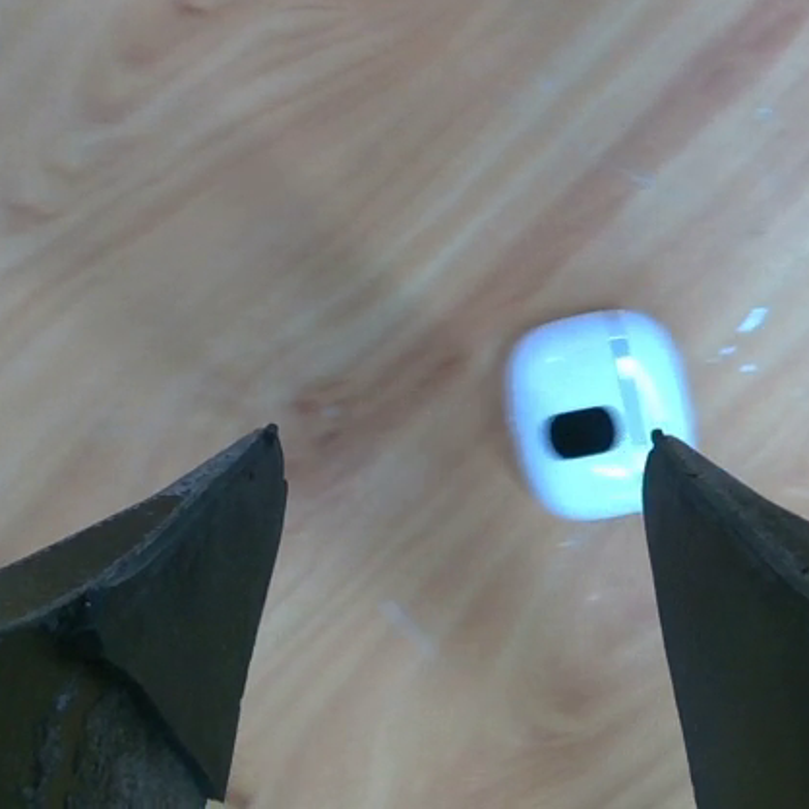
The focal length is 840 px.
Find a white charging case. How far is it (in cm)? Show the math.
Location: (595, 413)
Edges: (582, 316), (619, 516)
Span in pixels = √((619 - 582)² + (516 - 316)²) = 203 px
True span ≈ 5.3 cm
Depth = focal length · true span / span in pixels = 840 · 5.3 / 203 = 21.9 cm
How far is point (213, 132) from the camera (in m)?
0.223
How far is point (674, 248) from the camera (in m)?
0.224
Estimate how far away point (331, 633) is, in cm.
24.7
